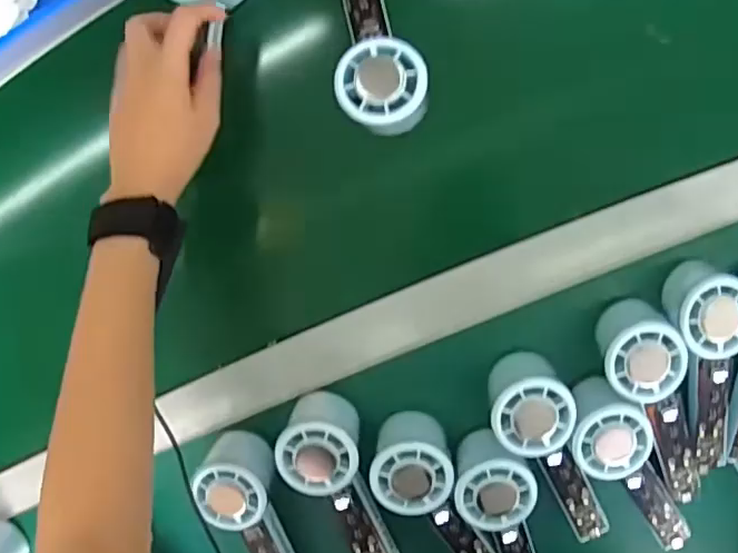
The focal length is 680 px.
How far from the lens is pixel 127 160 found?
41.4cm

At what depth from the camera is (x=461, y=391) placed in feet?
1.638

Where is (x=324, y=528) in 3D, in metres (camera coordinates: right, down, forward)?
(-0.036, 0.197, 0.508)

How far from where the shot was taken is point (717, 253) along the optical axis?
1.497 ft

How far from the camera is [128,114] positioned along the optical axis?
0.415 metres

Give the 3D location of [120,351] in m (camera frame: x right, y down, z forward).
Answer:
(-0.143, 0.040, 0.373)

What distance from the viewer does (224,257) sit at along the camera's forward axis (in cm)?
55.9

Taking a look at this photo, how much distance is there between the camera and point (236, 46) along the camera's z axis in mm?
547

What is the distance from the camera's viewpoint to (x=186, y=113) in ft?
1.372

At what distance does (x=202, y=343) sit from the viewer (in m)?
0.567

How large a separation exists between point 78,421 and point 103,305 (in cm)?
7.1

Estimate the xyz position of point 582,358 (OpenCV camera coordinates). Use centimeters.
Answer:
(15.6, 5.8, 48.0)

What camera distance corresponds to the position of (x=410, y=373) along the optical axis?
50.6cm
